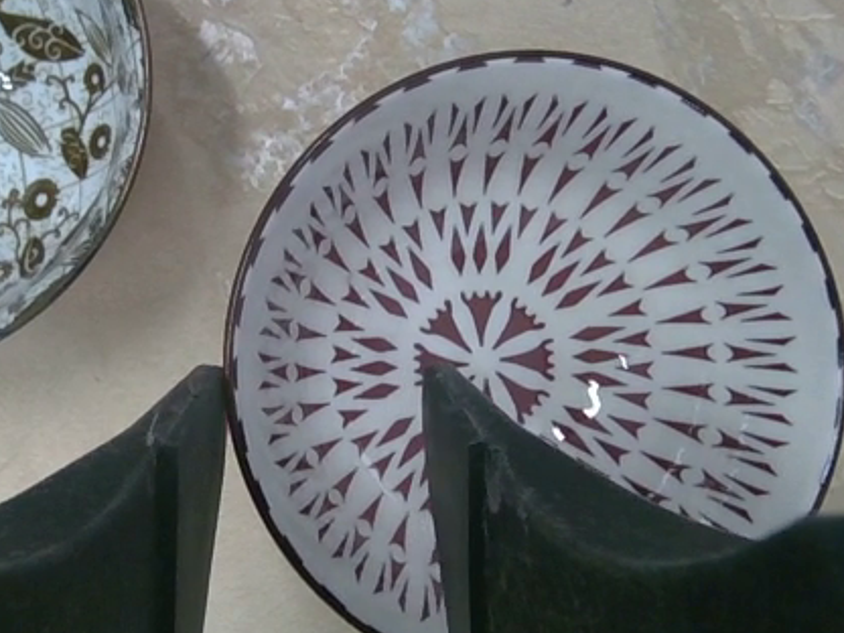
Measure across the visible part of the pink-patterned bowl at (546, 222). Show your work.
Physical size: about 11.5 cm
Opposite edges: (239, 451), (802, 215)
Apparent size = sqrt((802 - 239)^2 + (451 - 215)^2) = 610 px
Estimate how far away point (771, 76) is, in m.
0.218
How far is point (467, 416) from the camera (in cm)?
11.2
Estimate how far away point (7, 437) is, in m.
0.216
